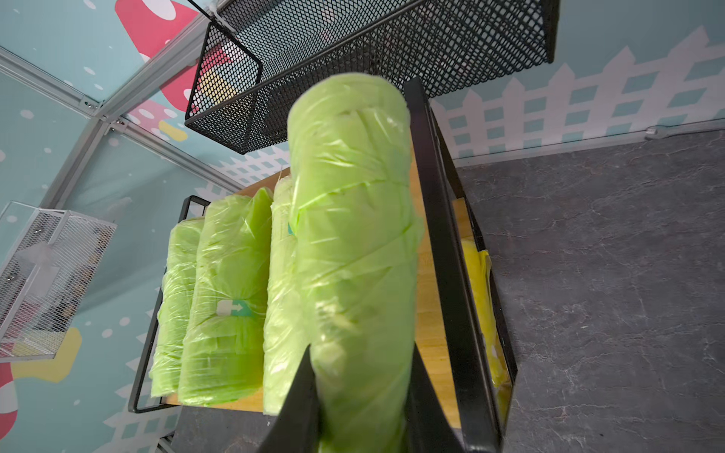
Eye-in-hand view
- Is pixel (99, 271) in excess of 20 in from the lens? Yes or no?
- yes
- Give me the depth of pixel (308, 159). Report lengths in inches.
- roughly 4 in
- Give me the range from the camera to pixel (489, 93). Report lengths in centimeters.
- roughly 43 cm
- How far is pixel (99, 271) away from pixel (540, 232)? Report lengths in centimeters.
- roughly 98 cm
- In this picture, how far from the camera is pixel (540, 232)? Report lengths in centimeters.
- roughly 43 cm
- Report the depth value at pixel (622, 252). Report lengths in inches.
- roughly 15 in
